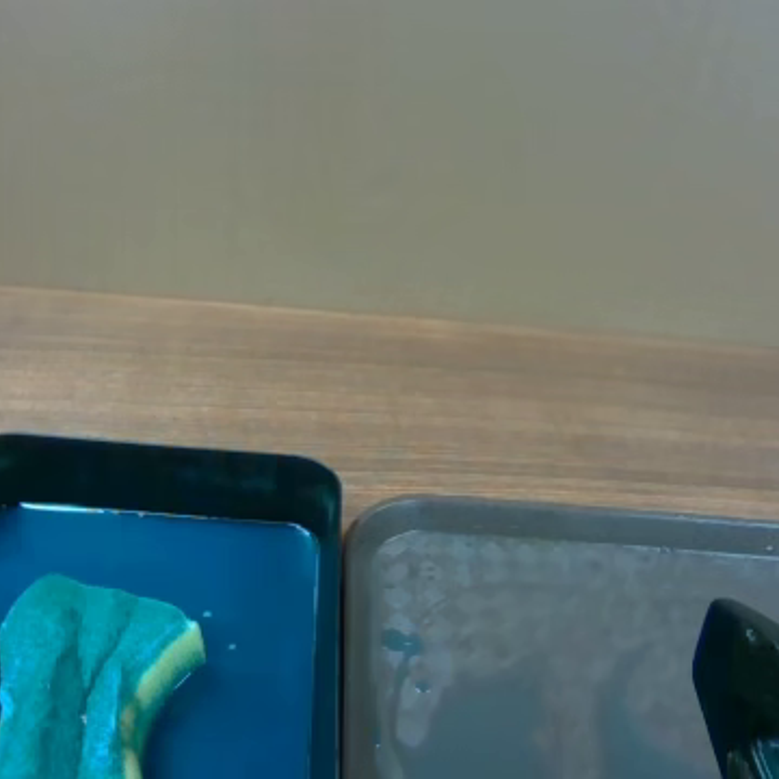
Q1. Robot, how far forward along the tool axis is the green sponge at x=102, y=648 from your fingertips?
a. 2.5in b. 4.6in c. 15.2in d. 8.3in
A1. b.

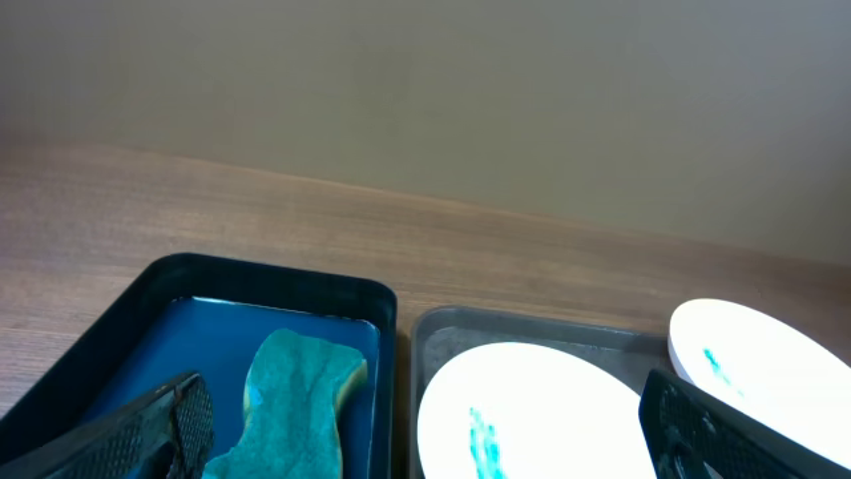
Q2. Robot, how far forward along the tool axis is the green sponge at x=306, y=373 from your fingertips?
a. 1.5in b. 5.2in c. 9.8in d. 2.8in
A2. b.

